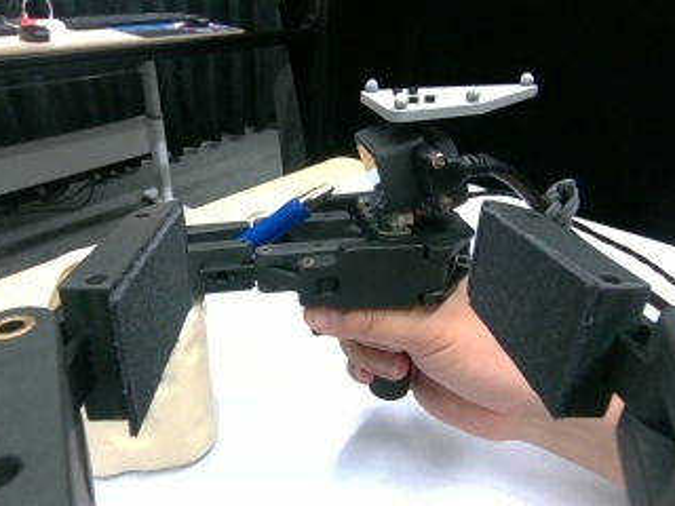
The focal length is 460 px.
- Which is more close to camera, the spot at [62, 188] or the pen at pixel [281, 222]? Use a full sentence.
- When the spot at [62, 188] and the pen at pixel [281, 222] are compared by distance to the camera, the closer is the pen at pixel [281, 222].
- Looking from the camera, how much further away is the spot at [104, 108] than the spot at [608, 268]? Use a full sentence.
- The spot at [104, 108] is farther from the camera than the spot at [608, 268] by 189.2 centimeters.
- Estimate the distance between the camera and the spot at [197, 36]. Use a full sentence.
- Looking through the camera, the spot at [197, 36] is about 121.8 centimeters away.
